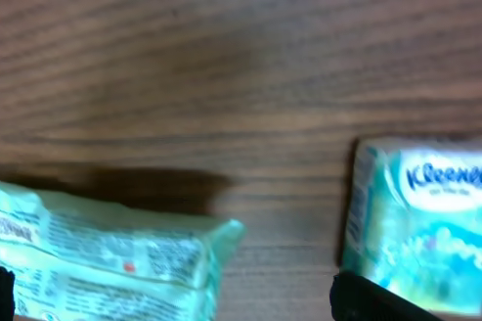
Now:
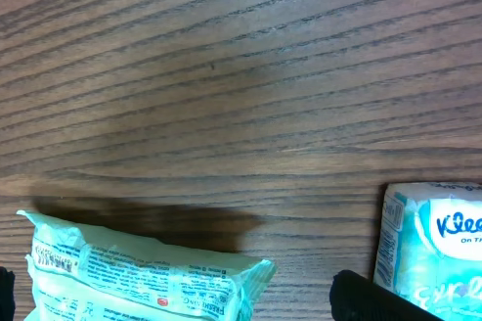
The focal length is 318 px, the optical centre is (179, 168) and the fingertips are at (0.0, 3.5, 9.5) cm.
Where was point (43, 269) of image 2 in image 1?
[3, 239]
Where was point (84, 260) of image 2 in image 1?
[44, 228]
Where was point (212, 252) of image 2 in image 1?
[179, 215]
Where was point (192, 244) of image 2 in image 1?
[158, 207]
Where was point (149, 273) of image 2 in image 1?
[113, 238]
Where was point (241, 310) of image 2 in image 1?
[210, 273]
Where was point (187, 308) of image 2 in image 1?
[154, 273]
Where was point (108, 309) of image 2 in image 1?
[73, 278]
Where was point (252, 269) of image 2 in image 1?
[221, 231]
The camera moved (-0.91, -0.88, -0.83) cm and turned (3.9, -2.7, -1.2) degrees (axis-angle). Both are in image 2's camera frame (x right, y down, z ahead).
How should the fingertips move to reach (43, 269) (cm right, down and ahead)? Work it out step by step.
Same point in image 1: (3, 239)
Lens distortion: small
Without the rotation = (3, 239) rotated by (-3.9, 2.7, 1.2) degrees = (18, 256)
Disparity in x = 18 - 43 = -25 px
Pixels from centre = 18 - 179 = -161 px
Depth = (focal length * move right - pixels from centre * move ahead) / disparity = (318 * (-0.91) - (-161) * (-0.83)) / (-25) = (-289.38 - 133.63) / (-25) = -423.01 / (-25) = 16.9 cm
Right of the camera = (x - centre x) * depth / focal length = (43 - 179) * 16.9 / 318 = -7.2 cm
Down from the camera = (y - centre y) * depth / focal length = (269 - 168) * 16.9 / 318 = 5.4 cm
From the fingertips = (right, down, depth) - fingertips = (-7.2, 5.4, 16.9) - (0.0, 3.5, 9.5) = (-7.2, 1.9, 7.4) cm
Would the fingertips close on that exact spot? no
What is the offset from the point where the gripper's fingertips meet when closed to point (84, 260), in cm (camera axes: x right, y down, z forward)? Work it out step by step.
Same point in image 1: (44, 228)
Lens distortion: small
Without the rotation = (44, 228) rotated by (-3.9, 2.7, 1.2) degrees = (58, 247)
Disparity in x = 58 - 84 = -26 px
Pixels from centre = 58 - 179 = -121 px
Depth = (focal length * move right - pixels from centre * move ahead) / disparity = (318 * (-0.91) - (-121) * (-0.83)) / (-26) = (-289.38 - 100.43) / (-26) = -389.81 / (-26) = 15.0 cm
Right of the camera = (x - centre x) * depth / focal length = (84 - 179) * 15.0 / 318 = -4.5 cm
Down from the camera = (y - centre y) * depth / focal length = (260 - 168) * 15.0 / 318 = 4.3 cm
From the fingertips = (right, down, depth) - fingertips = (-4.5, 4.3, 15.0) - (0.0, 3.5, 9.5) = (-4.5, 0.8, 5.5) cm
Would the fingertips close on that exact spot? no
